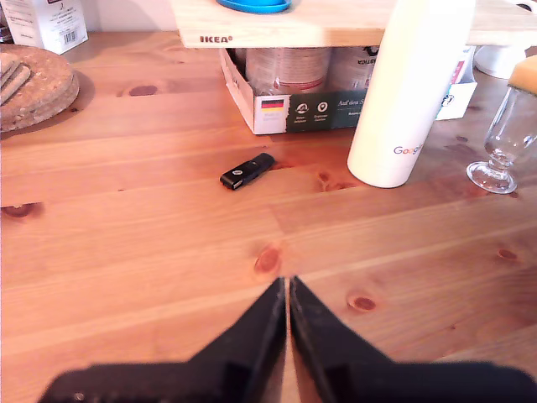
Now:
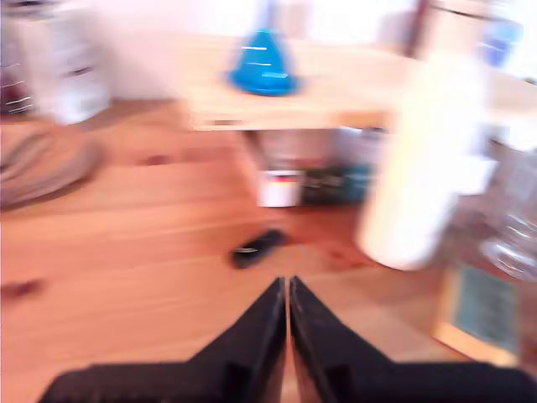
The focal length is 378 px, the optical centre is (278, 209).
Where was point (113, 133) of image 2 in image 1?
[97, 65]
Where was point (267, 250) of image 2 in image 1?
[258, 173]
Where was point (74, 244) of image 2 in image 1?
[69, 169]
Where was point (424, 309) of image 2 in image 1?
[405, 221]
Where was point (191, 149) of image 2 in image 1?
[178, 80]
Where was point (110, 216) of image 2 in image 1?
[102, 143]
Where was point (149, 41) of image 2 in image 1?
out of view
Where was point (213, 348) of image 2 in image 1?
on the gripper
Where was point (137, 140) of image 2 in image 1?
[122, 71]
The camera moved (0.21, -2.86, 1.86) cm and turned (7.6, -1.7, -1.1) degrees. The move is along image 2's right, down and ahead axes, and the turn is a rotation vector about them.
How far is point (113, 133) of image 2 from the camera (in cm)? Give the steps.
Match in image 1: (97, 65)
Lens distortion: small
Without the rotation = (97, 65) rotated by (-7.6, 1.7, 1.1) degrees = (120, 118)
Shift in y = 118 - 133 = -15 px
Pixels from centre = 118 - 209 = -91 px
Depth = (focal length * move down - pixels from centre * move ahead) / shift = (378 * (-2.86) - (-91) * 1.86) / (-15) = (-1081.08 - (-169.26)) / (-15) = -911.82 / (-15) = 60.8 cm
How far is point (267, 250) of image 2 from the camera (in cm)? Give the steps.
Match in image 1: (258, 173)
Lens distortion: small
Without the rotation = (258, 173) rotated by (-7.6, 1.7, 1.1) degrees = (270, 223)
Shift in y = 223 - 250 = -27 px
Pixels from centre = 223 - 209 = 14 px
Depth = (focal length * move down - pixels from centre * move ahead) / shift = (378 * (-2.86) - 14 * 1.86) / (-27) = (-1081.08 - 26.04) / (-27) = -1107.12 / (-27) = 41.0 cm
